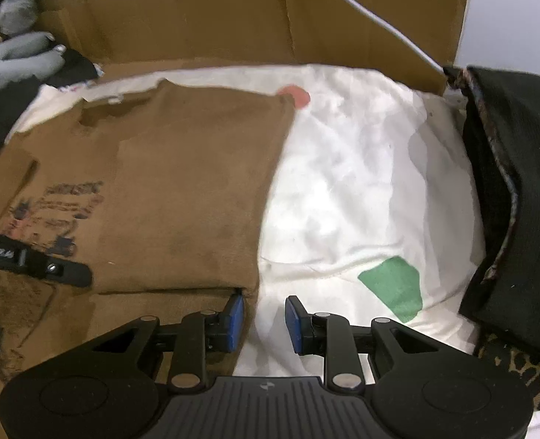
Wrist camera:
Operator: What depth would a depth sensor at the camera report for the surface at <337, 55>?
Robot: I'd say 34.4cm.
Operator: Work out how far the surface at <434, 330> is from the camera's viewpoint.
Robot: Depth: 15.0cm.
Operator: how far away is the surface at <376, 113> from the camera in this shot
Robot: Close to 26.6cm.
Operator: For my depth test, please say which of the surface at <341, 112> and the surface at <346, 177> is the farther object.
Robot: Farther: the surface at <341, 112>
